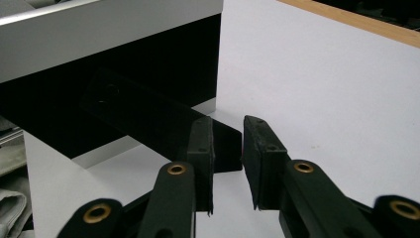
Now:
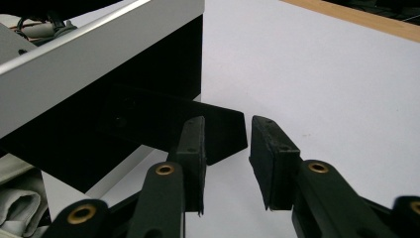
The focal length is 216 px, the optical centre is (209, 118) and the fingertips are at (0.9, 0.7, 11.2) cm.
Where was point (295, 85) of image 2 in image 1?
[303, 93]
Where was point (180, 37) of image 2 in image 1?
[189, 33]
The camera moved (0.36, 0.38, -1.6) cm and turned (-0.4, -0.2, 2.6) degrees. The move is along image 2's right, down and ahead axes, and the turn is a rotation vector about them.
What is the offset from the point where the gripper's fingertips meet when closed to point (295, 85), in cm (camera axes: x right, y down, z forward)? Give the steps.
In image 1: (303, 93)
Lens distortion: small
Without the rotation = (303, 93) rotated by (0.4, 0.2, -2.6) degrees = (303, 87)
Shift in x = 303 − 295 = 8 px, too small to triangulate
Estimated depth ≈ 28.8 cm
Right of the camera = (x − centre x) × depth ÷ focal length = (295 − 209) × 28.8 ÷ 216 = 11.5 cm
Down from the camera = (y − centre y) × depth ÷ focal length = (85 − 118) × 28.8 ÷ 216 = -4.4 cm
Offset = (right, down, depth) − fingertips = (11.5, -4.4, 28.8) − (0.9, 0.7, 11.2) = (10.6, -5.1, 17.6) cm
Between the fingers? no
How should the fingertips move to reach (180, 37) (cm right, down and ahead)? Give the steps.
In image 1: (189, 33)
Lens distortion: small
Without the rotation = (189, 33) rotated by (0.4, 0.2, -2.6) degrees = (186, 32)
Shift in x = 186 − 180 = 6 px, too small to triangulate
Estimated depth ≈ 17.6 cm
Right of the camera = (x − centre x) × depth ÷ focal length = (180 − 209) × 17.6 ÷ 216 = -2.4 cm
Down from the camera = (y − centre y) × depth ÷ focal length = (37 − 118) × 17.6 ÷ 216 = -6.6 cm
Offset = (right, down, depth) − fingertips = (-2.4, -6.6, 17.6) − (0.9, 0.7, 11.2) = (-3.3, -7.3, 6.4) cm
Between the fingers? no
